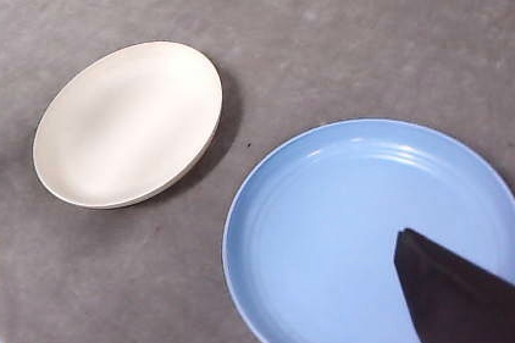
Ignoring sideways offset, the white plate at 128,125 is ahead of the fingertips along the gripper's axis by 0.412 m.
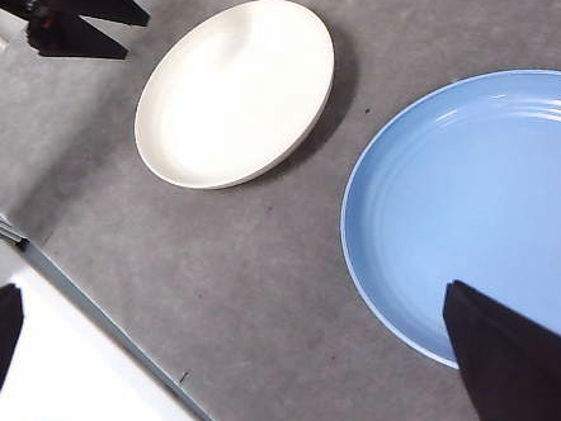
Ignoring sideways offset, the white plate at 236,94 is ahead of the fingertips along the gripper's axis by 0.412 m.
